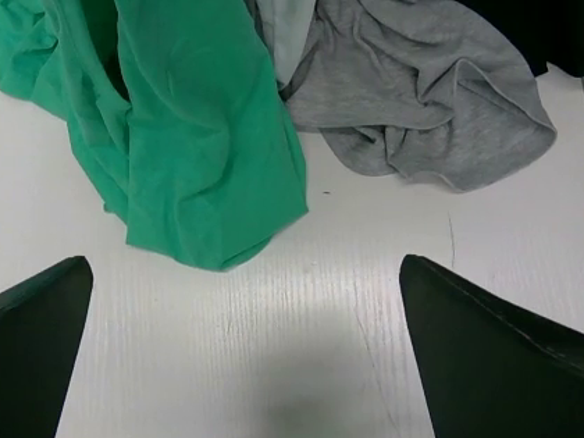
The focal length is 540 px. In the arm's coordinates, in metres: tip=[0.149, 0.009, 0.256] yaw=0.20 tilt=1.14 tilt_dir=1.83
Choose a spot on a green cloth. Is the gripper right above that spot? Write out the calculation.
Green cloth: pixel (136, 68)
Spot straight below the gripper: (289, 317)
Error right in the image: about -0.065 m
Error up in the image: about 0.113 m
Image right, in the arm's axes = (cos(yaw), sin(yaw)) = (cos(0.20), sin(0.20)) = (0.980, 0.199)
Image up, in the arm's axes = (-sin(yaw), cos(yaw)) = (-0.199, 0.980)
Move = error right * image right + error up * image up = -0.065 * (0.980, 0.199) + 0.113 * (-0.199, 0.980) = (-0.086, 0.098) m
New position = tip + move = (0.149, 0.009) + (-0.086, 0.098) = (0.063, 0.107) m
Distance to move = sqrt((-0.086)^2 + 0.098^2) = 0.130 m
Lined up (within 0.02 m)? 0.130 >= 0.02, so no
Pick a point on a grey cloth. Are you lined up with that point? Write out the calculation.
Grey cloth: pixel (415, 89)
Spot straight below the gripper: (289, 317)
Error right in the image: about 0.098 m
Error up in the image: about 0.164 m
Image right, in the arm's axes = (cos(yaw), sin(yaw)) = (cos(0.20), sin(0.20)) = (0.980, 0.199)
Image up, in the arm's axes = (-sin(yaw), cos(yaw)) = (-0.199, 0.980)
Move = error right * image right + error up * image up = 0.098 * (0.980, 0.199) + 0.164 * (-0.199, 0.980) = (0.063, 0.180) m
New position = tip + move = (0.149, 0.009) + (0.063, 0.180) = (0.212, 0.189) m
Distance to move = sqrt(0.063^2 + 0.180^2) = 0.191 m
Lined up (within 0.02 m)? 0.191 >= 0.02, so no
